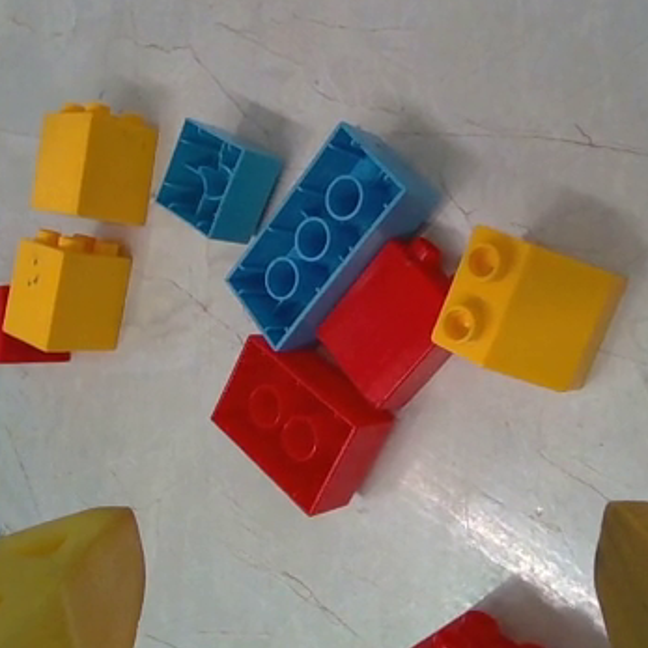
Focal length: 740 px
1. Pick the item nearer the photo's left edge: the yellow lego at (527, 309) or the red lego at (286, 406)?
the red lego
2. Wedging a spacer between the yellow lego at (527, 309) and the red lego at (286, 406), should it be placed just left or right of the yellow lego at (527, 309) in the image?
left
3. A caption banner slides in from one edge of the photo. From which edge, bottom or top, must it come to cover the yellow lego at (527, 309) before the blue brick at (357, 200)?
bottom
